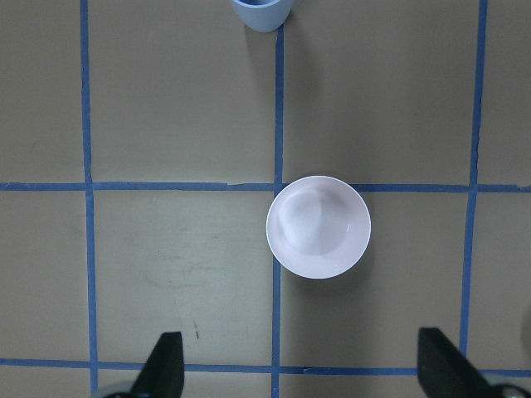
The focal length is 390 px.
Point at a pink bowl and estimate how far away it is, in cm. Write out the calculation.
Location: (317, 226)
Edge pixels: (266, 227), (371, 227)
Apparent size = 371 − 266 = 105 px
Real size ≈ 12.1 cm
Depth = focal length × real size ÷ apparent size = 390 × 12.1 ÷ 105 = 44.9 cm
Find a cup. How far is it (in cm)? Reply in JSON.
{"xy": [261, 12], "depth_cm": 38.6}
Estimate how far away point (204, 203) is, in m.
0.486
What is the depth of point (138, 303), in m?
0.506
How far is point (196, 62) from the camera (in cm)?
46.3
